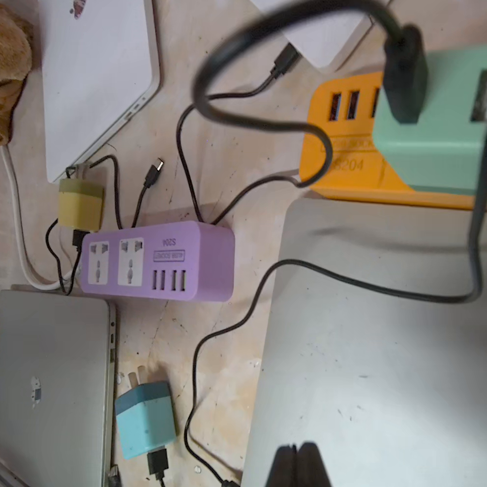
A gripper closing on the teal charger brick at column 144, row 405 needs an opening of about 4.4 cm.
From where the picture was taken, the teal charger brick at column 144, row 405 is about 24.8 cm away.
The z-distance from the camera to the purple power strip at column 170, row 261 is 22.4 cm.
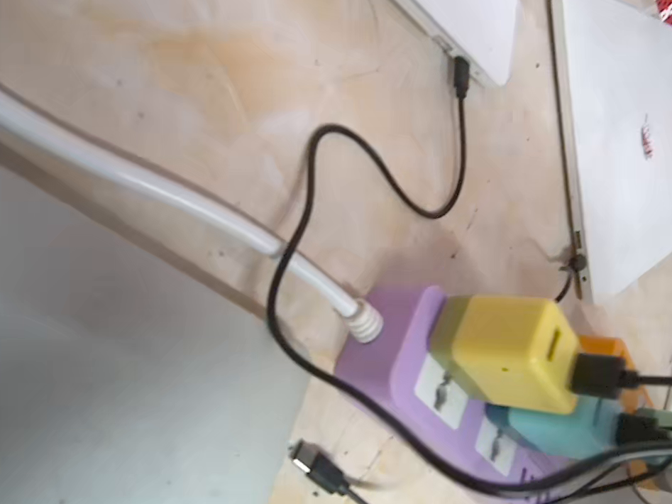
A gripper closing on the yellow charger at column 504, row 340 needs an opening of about 5.2 cm.
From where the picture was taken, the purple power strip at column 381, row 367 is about 17.9 cm away.
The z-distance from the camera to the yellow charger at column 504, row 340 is 16.5 cm.
